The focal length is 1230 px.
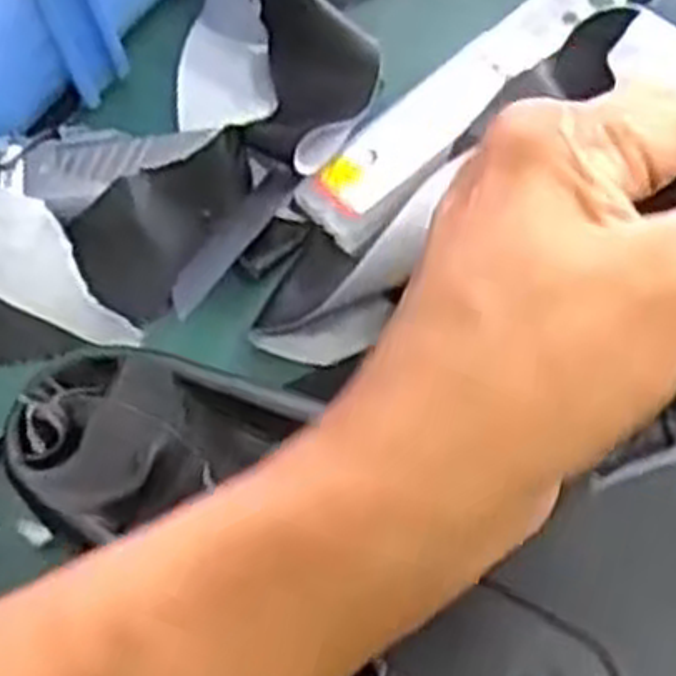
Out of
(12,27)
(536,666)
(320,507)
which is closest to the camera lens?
(320,507)

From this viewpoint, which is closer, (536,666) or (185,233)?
(536,666)

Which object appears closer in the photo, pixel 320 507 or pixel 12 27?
pixel 320 507

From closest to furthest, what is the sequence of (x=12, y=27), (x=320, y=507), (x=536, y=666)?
(x=320, y=507)
(x=536, y=666)
(x=12, y=27)

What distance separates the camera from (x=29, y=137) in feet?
1.217

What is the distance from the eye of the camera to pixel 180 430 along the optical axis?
0.300 m

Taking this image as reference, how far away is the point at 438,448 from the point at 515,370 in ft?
0.062

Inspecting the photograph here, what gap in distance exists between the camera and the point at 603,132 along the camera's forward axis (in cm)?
23.7

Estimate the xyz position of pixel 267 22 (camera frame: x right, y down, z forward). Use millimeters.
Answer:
(-22, -99, 382)

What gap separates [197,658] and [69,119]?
0.215 m

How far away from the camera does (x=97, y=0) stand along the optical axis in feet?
1.172

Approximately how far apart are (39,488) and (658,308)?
0.523 ft

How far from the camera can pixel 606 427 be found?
0.219 m

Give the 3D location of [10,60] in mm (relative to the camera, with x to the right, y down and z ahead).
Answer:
(-92, -79, 349)

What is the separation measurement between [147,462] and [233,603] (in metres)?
0.089

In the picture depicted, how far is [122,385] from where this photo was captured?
0.310m

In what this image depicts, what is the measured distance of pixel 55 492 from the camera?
299mm

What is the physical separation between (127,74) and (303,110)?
5.9 centimetres

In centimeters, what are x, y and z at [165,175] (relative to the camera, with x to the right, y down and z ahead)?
(-5.1, -4.8, 36.6)

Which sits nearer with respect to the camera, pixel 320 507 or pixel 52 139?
pixel 320 507

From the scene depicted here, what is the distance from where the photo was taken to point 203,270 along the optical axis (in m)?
0.354

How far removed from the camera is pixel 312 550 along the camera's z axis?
0.215 meters

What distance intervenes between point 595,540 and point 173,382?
0.353 feet
